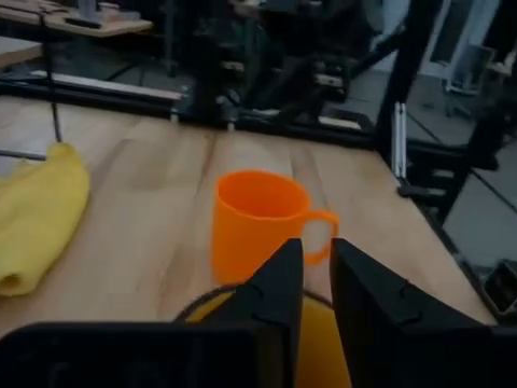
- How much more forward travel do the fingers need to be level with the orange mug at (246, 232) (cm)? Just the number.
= 16.2
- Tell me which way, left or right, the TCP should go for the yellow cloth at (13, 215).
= left
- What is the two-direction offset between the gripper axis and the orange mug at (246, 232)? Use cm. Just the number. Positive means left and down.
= (4.7, 6.9)
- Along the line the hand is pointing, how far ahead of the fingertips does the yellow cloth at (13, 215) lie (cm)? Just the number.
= 19.1
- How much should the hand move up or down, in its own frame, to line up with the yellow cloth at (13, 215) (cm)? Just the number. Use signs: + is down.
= 6.6
